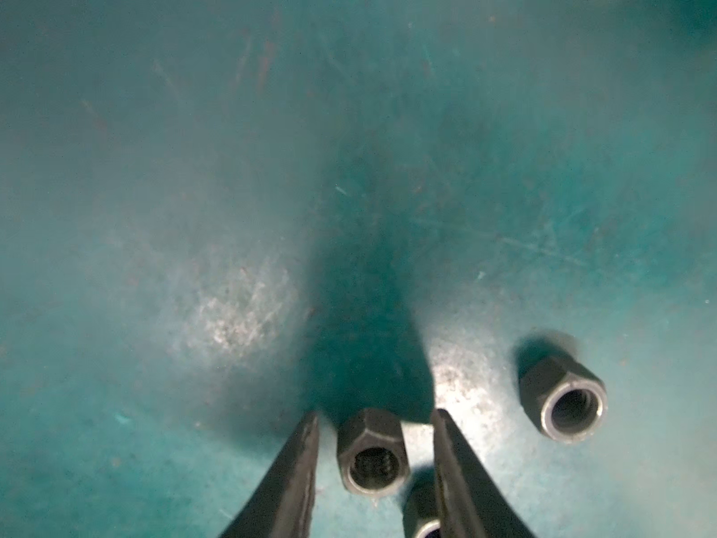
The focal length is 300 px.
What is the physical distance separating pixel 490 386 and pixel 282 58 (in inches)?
4.25

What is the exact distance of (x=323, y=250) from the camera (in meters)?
0.087

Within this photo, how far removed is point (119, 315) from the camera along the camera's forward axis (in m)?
0.090

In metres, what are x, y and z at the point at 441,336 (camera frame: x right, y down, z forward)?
(0.026, 0.019, 0.094)

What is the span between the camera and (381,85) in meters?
0.077

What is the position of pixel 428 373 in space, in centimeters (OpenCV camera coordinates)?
(2.3, 3.1, 9.6)

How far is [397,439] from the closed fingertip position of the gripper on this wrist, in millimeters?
10

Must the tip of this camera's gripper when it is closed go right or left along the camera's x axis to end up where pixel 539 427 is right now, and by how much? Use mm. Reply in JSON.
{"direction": "right", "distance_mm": 51}

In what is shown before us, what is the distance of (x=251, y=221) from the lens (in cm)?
8.4

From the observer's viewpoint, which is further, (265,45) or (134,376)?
(134,376)

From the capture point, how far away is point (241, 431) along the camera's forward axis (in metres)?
0.100

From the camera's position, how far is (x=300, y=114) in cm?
7.8

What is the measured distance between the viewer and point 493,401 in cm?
9.9

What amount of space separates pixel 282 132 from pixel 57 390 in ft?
0.319

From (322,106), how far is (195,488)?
0.390 feet

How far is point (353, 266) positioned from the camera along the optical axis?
0.288 feet

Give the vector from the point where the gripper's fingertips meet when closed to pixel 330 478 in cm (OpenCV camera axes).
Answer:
(-1.4, 1.8, 1.0)

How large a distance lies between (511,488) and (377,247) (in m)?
0.097

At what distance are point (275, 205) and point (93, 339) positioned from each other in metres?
0.064

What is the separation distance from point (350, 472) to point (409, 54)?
10.9 cm

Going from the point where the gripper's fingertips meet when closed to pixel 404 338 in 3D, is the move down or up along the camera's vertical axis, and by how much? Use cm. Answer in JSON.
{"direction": "up", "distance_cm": 2.8}

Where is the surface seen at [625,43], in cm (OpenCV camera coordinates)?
(7.2, -5.6, 7.5)

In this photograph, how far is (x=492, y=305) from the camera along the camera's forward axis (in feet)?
0.300
